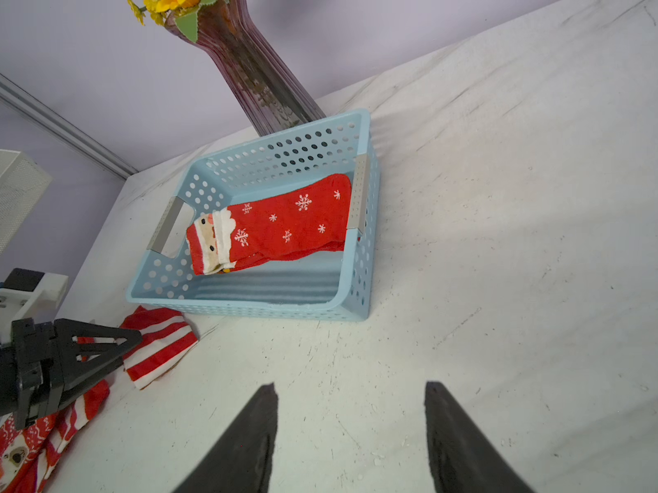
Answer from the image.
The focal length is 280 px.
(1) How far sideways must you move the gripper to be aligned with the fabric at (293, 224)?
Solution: Left 2.7 in.
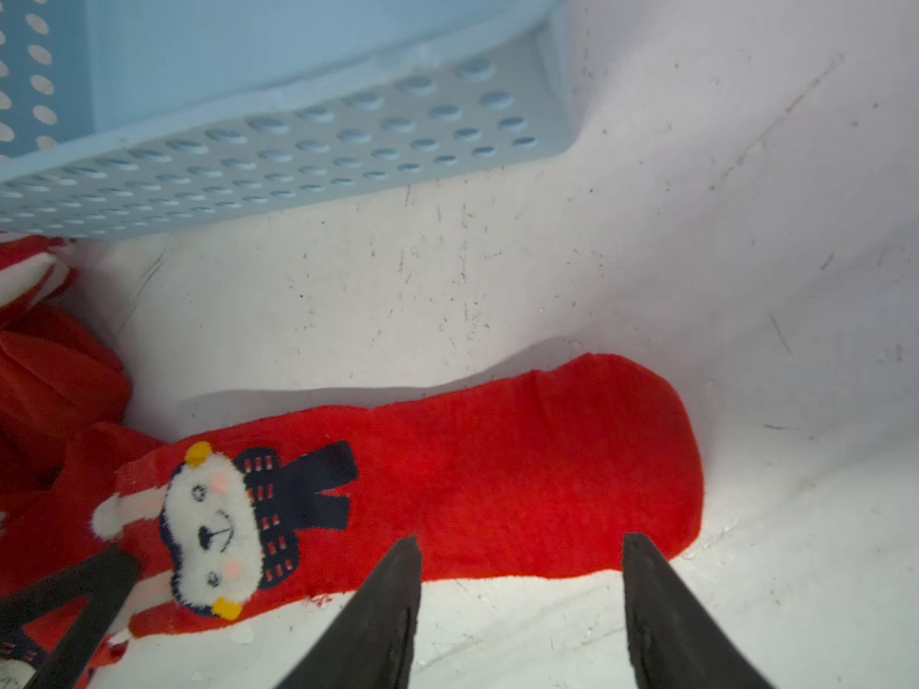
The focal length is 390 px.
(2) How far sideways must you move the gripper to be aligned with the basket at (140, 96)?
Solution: Left 8.0 in.
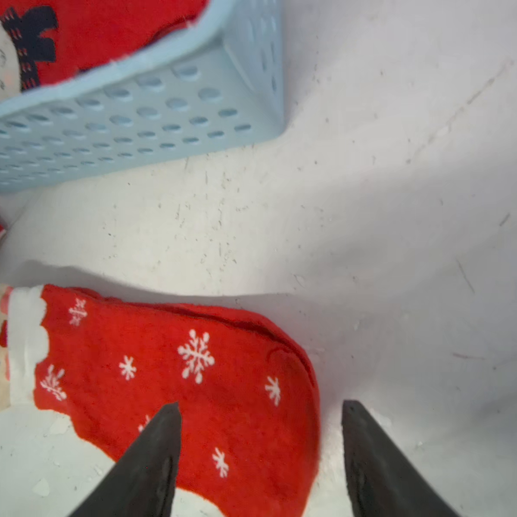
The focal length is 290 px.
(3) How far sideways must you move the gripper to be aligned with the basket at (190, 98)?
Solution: Left 1.1 in.
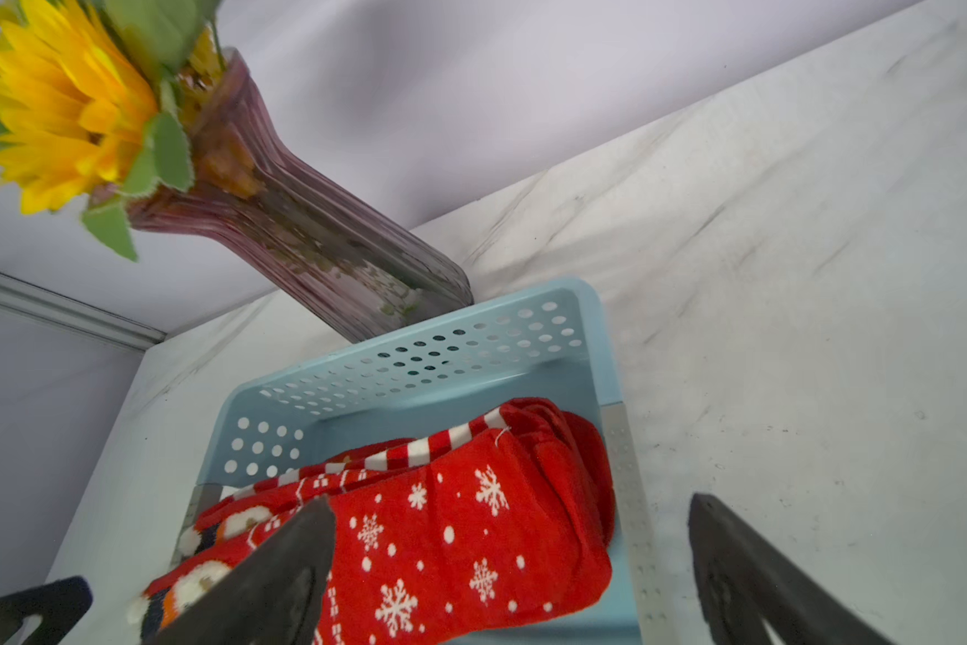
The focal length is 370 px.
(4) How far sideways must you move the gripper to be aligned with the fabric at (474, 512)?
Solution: Left 0.7 in.
